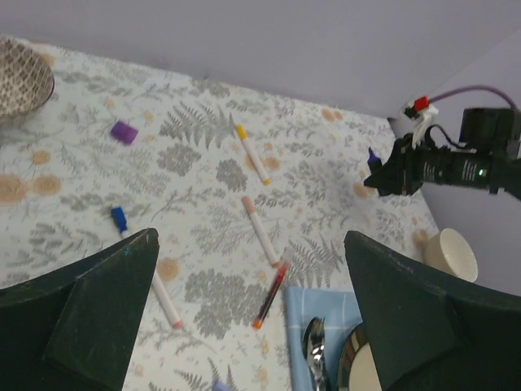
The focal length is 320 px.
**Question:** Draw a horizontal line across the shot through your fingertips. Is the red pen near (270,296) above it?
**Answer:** No.

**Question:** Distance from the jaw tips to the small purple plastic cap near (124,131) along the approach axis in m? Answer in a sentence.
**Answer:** I'd say 0.279 m.

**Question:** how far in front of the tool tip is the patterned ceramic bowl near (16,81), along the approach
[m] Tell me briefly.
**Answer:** 0.284 m more.

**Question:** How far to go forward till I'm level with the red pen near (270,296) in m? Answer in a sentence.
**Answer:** That'd be 0.104 m.

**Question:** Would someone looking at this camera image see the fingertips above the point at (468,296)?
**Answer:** Yes.

